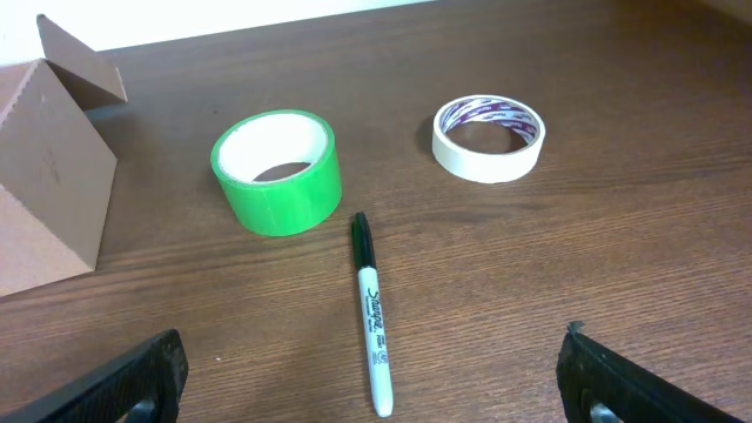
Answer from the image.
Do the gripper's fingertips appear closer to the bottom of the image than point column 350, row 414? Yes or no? No.
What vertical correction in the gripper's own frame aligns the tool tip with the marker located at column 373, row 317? You'd move 0.081 m down.
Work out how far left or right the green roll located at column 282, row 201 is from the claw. About 0.062 m to the left.
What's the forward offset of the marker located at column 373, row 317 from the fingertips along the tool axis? The marker located at column 373, row 317: 0.108 m.
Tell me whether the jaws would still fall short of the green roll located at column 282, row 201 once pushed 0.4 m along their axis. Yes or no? No
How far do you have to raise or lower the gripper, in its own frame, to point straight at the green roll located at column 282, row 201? You'd move 0.031 m down.
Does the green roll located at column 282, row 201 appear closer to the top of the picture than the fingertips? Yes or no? Yes.
